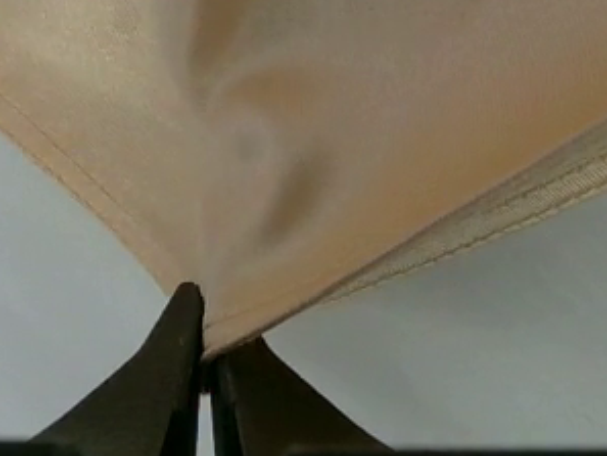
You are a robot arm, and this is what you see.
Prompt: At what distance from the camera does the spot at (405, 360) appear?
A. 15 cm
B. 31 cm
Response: A.

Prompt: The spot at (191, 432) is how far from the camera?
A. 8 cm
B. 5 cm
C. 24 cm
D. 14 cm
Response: A.

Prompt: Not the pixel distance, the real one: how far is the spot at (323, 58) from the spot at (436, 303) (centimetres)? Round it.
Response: 5 cm

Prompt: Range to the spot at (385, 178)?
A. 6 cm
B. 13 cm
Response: B.

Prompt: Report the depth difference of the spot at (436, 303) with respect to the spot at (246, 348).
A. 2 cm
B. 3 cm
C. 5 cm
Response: B.

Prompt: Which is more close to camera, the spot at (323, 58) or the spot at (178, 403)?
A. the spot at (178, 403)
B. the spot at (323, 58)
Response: A.

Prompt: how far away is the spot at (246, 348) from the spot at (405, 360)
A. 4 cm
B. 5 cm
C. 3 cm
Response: B.

